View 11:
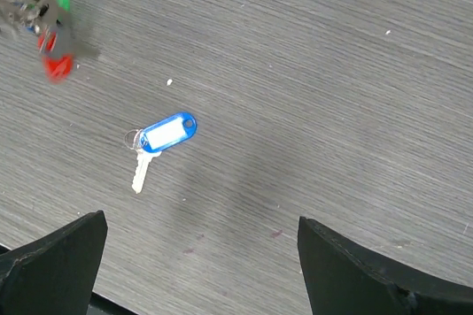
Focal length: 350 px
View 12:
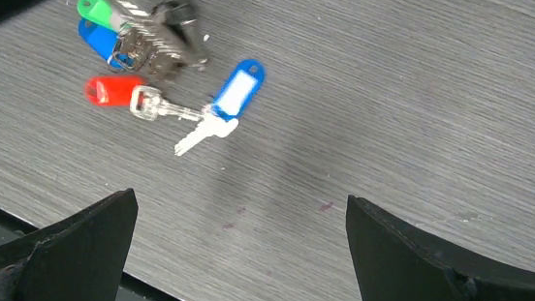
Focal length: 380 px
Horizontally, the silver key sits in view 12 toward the left.
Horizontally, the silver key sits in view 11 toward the left.
